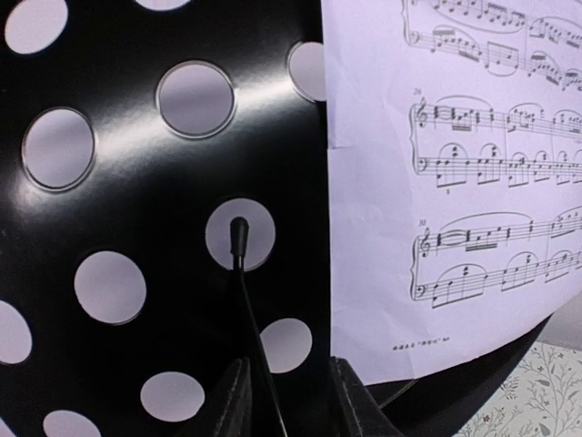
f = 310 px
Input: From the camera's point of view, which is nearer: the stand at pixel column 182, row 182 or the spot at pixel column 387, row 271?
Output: stand at pixel column 182, row 182
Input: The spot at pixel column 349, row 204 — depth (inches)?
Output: 4.1
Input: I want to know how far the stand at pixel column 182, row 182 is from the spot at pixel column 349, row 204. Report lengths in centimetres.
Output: 5.6
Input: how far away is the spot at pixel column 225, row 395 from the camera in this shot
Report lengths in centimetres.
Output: 6.9
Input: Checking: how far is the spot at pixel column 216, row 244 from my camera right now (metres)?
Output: 0.091
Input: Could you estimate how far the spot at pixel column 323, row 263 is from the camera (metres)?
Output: 0.106
